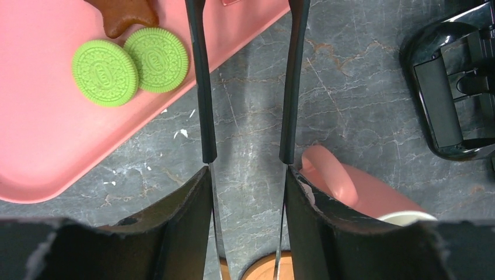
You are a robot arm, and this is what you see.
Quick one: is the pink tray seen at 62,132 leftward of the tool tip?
Yes.

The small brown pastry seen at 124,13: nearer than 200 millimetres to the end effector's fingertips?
Yes.

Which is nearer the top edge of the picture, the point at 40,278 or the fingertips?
The fingertips.

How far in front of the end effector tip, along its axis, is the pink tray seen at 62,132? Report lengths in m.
0.043 metres.

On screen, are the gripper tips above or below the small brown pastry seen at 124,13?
Below.

